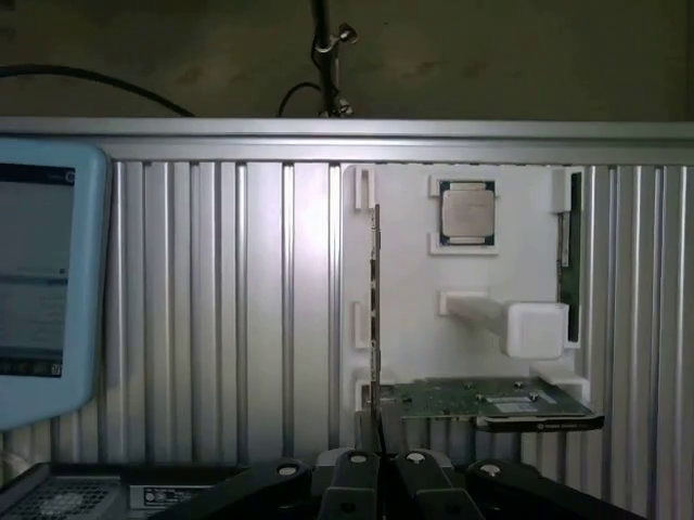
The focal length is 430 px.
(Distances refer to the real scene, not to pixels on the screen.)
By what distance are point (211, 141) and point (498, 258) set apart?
0.26 m

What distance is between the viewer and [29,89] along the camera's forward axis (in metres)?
1.19

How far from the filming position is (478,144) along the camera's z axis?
0.36m

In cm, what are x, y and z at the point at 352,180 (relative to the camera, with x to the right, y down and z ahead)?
(0.6, -7.0, 35.2)

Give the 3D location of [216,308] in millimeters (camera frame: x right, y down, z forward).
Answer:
(-110, 37, 361)

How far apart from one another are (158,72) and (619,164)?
1219 mm

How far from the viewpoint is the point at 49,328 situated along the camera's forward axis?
12.92 inches

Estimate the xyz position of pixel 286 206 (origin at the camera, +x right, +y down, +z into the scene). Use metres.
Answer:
(-0.050, -0.049, 0.361)

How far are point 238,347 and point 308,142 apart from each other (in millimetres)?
184

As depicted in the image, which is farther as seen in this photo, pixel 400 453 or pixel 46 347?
pixel 46 347

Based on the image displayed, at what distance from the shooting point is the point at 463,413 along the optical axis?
28.5 centimetres

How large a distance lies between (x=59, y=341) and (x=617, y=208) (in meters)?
0.47

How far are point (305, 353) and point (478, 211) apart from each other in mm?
185

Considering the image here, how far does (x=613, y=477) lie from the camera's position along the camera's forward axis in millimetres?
368

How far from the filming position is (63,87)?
1189 mm

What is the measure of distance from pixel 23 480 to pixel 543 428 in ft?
1.27

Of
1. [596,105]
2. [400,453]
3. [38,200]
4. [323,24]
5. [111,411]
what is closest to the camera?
[400,453]

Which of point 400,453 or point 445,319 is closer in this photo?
point 400,453

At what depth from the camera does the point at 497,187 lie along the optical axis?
34.4 centimetres

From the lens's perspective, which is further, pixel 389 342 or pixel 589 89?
pixel 589 89

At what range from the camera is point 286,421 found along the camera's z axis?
36.6cm

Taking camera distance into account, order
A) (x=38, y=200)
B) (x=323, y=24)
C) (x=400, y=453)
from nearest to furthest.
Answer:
1. (x=400, y=453)
2. (x=38, y=200)
3. (x=323, y=24)

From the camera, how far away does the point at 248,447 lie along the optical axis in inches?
14.23
